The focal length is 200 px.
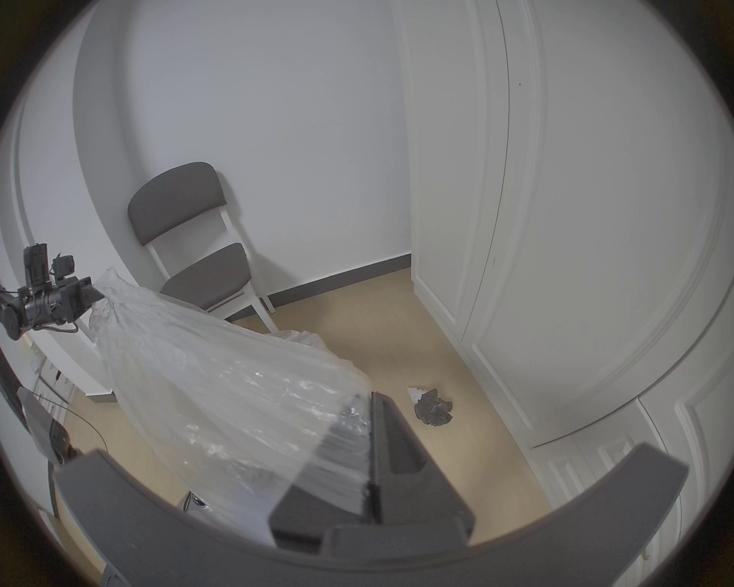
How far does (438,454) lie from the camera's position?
462 millimetres

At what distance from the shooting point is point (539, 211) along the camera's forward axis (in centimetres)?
24.8

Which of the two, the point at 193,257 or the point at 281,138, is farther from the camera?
the point at 193,257

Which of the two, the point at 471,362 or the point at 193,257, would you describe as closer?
the point at 471,362

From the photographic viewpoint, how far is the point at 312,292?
105.1cm

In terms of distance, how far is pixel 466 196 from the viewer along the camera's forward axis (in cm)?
40.9

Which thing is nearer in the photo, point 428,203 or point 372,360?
point 428,203

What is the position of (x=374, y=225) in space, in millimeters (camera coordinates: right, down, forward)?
(35, -334, 928)

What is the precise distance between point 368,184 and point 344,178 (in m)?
0.11

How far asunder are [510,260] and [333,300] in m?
0.83

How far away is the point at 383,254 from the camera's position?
3.442 feet

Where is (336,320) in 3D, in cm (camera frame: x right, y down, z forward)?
(-14.3, 12.4, 91.7)

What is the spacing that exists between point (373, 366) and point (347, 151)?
2.787 ft

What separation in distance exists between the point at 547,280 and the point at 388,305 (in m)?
0.71

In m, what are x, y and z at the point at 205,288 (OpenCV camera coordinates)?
(-0.466, -0.016, 0.472)

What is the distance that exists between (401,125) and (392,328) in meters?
0.87

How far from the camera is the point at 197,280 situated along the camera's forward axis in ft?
1.70

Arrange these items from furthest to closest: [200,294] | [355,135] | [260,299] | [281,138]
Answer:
1. [260,299]
2. [355,135]
3. [281,138]
4. [200,294]

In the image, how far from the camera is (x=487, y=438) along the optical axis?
466 millimetres

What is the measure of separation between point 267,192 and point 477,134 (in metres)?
0.74

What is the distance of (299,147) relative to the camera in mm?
625

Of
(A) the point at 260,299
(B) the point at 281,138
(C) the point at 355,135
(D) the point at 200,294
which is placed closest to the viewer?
(D) the point at 200,294

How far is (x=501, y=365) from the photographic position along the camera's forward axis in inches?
17.81
